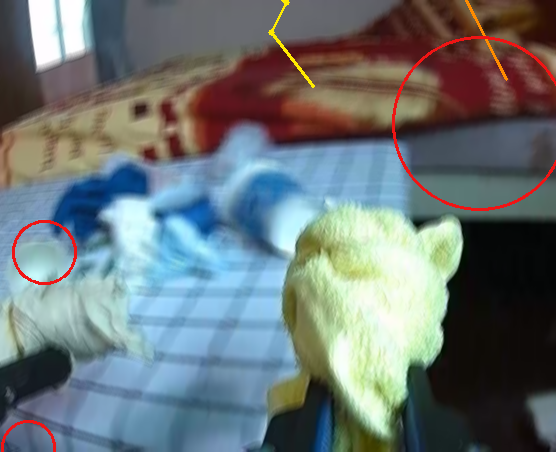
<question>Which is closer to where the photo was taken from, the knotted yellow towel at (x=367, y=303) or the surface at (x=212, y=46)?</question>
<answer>the knotted yellow towel at (x=367, y=303)</answer>
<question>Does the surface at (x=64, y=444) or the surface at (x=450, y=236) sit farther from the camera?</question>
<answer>the surface at (x=64, y=444)</answer>
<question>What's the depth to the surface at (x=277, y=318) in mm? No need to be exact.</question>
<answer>about 298 millimetres</answer>
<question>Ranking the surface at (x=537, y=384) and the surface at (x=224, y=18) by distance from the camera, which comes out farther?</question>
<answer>the surface at (x=224, y=18)</answer>
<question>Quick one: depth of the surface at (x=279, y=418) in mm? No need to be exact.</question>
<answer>about 91 millimetres</answer>
